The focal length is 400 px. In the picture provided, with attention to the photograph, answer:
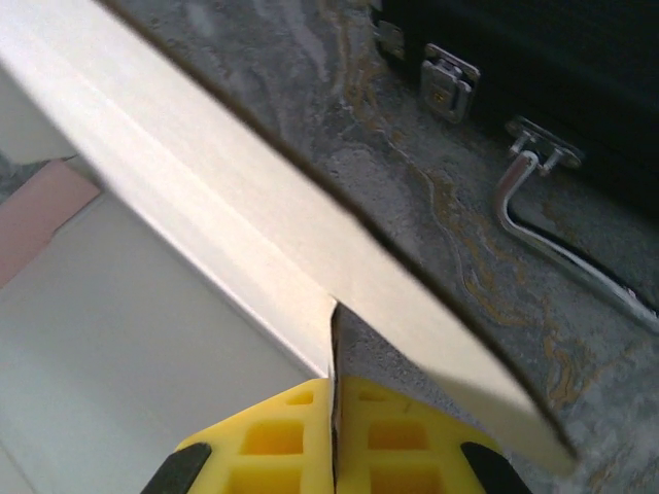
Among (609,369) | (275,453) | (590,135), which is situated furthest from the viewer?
(609,369)

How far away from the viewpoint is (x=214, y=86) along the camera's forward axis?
0.248 m

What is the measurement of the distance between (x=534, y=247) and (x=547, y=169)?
0.136ft

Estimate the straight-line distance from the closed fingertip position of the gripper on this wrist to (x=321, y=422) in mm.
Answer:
24

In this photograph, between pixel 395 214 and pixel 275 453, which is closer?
pixel 275 453

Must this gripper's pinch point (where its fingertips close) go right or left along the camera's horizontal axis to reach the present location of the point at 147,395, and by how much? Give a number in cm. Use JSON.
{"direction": "left", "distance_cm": 10.0}

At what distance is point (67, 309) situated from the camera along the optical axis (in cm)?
23.4

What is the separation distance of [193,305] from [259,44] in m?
0.163

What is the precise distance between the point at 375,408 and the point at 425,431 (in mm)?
11

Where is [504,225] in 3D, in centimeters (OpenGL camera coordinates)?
(8.2, 1.0, -18.9)

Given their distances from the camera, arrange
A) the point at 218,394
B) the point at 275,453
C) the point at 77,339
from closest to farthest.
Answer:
the point at 275,453, the point at 218,394, the point at 77,339

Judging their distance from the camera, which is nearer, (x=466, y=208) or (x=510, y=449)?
(x=510, y=449)

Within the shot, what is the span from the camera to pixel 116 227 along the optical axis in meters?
0.240

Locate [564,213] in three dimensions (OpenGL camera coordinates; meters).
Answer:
(0.112, 0.016, -0.192)

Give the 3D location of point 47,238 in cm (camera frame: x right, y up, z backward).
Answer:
(-17.3, 0.6, -24.3)

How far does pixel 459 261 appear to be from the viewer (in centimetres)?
19.8

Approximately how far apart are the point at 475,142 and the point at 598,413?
13.8cm

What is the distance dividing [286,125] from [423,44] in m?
0.091

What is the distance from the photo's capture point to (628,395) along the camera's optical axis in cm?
17.3

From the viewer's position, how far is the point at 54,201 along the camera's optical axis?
23.6 centimetres

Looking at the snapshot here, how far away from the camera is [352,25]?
9.31 inches

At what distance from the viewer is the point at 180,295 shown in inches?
8.83

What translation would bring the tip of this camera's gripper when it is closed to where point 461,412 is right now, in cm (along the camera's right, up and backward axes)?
(6.0, -4.1, -9.2)

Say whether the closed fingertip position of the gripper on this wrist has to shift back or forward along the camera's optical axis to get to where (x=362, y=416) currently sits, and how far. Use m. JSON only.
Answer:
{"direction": "back", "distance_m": 0.021}

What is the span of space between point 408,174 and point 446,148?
0.079ft

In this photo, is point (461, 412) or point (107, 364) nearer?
point (461, 412)

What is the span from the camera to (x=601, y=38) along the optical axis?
0.464 ft
